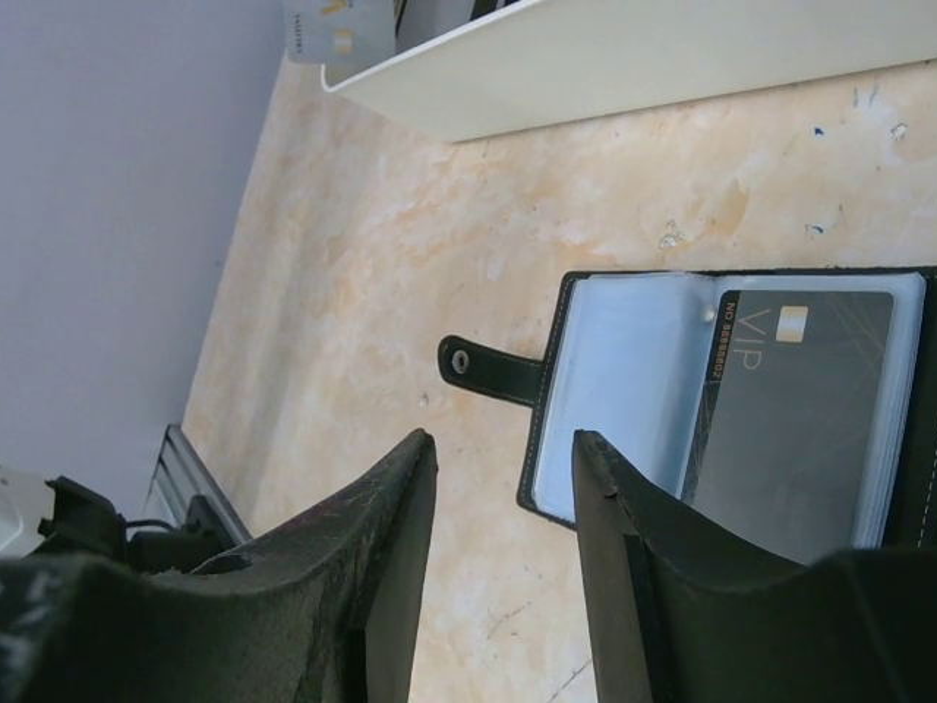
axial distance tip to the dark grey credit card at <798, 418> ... 2.3 centimeters
